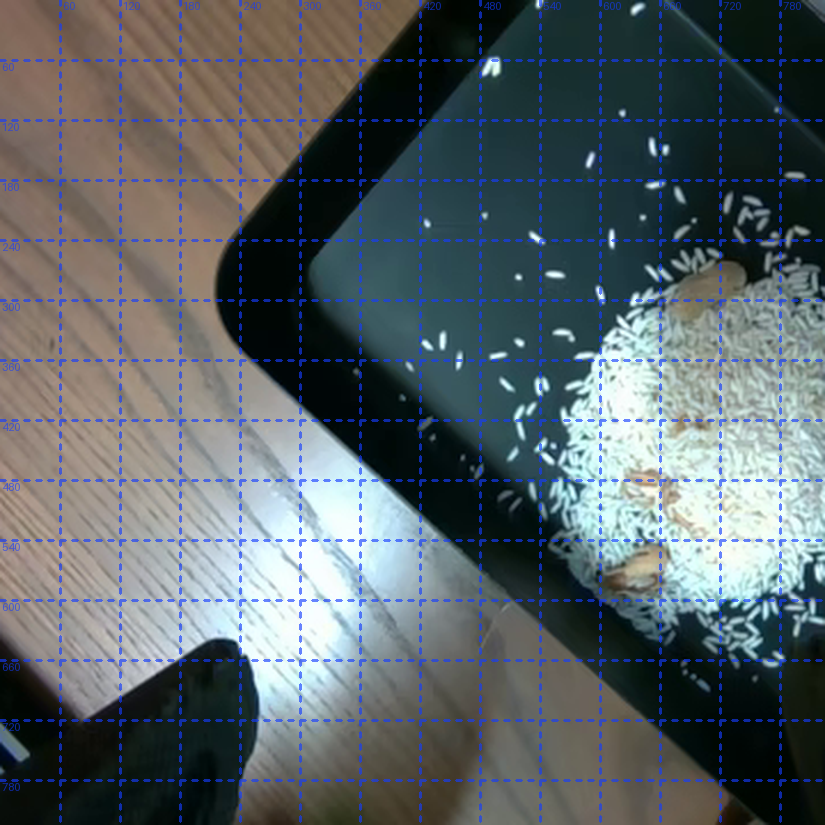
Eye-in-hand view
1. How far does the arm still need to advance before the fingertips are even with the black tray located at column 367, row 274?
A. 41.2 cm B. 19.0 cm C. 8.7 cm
B
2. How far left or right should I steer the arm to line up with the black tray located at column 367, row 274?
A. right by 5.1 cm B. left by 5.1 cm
B
